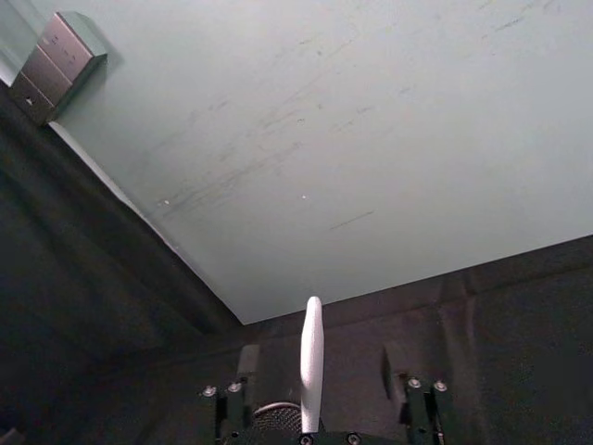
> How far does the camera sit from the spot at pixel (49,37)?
around 672 mm
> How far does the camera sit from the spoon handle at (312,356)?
around 161 mm
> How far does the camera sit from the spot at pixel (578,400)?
around 232 mm
